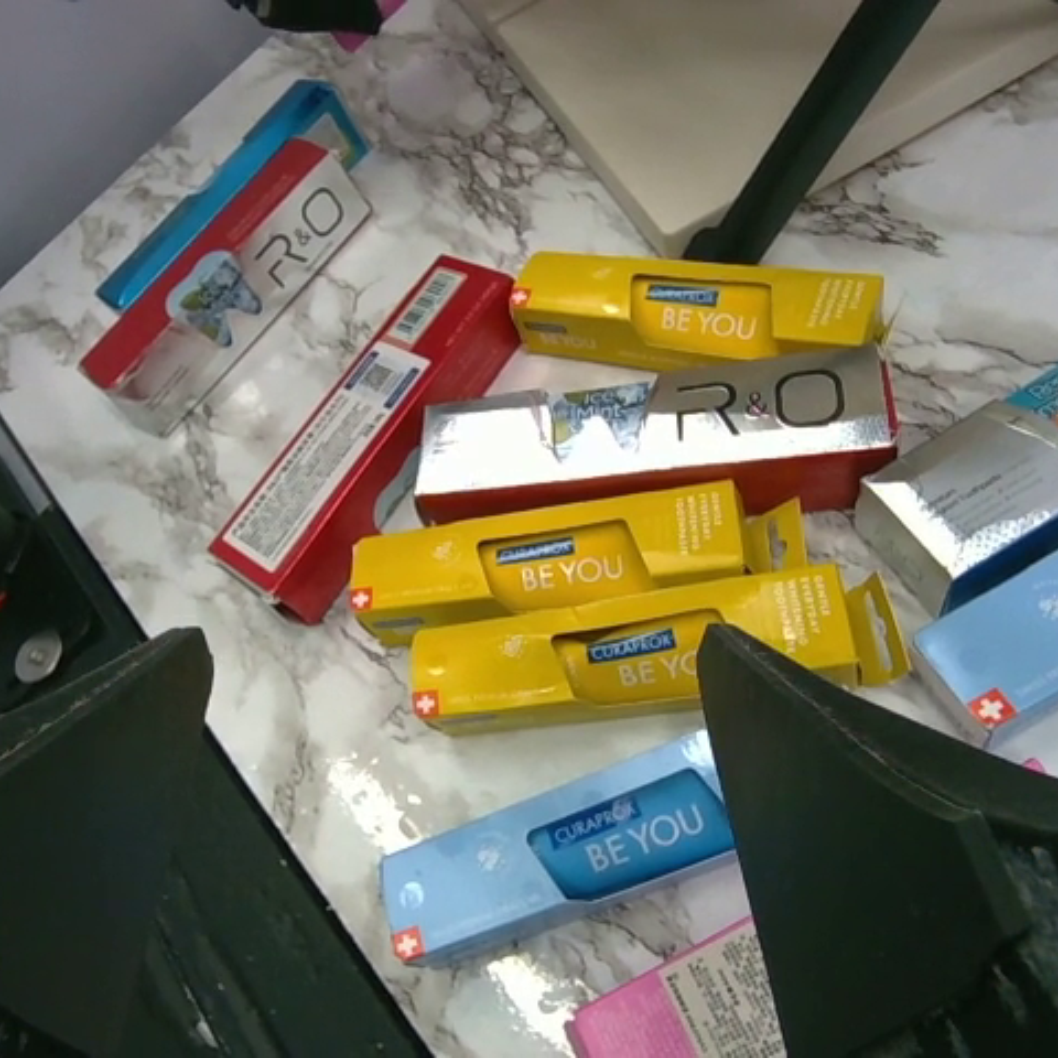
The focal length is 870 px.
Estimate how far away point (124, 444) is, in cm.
51.7
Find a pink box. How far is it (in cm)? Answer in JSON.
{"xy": [702, 1003], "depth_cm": 25.2}
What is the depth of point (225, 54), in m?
0.691
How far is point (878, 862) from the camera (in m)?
0.083
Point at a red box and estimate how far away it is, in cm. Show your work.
Pixel: (338, 479)
Opposite edges: (260, 589), (497, 273)
Size in pixels = sqrt((497 - 260)^2 + (589 - 273)^2) = 395 px
Real size: about 18.2 cm
Distance = focal length * real size / size in pixels = 870 * 18.2 / 395 = 40.1 cm
